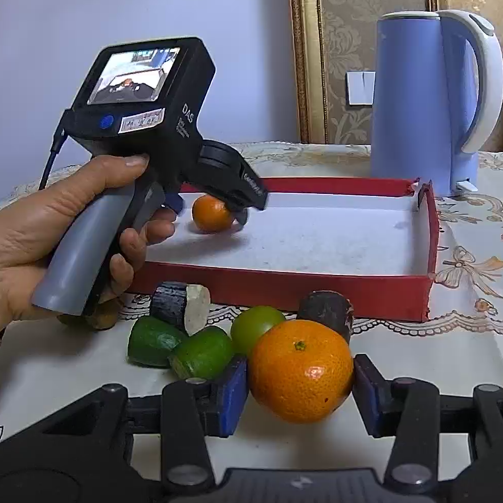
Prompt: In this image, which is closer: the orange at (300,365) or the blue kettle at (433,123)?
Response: the orange

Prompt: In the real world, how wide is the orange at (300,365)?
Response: 3.7 cm

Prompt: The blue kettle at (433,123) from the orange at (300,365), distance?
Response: 38.5 cm

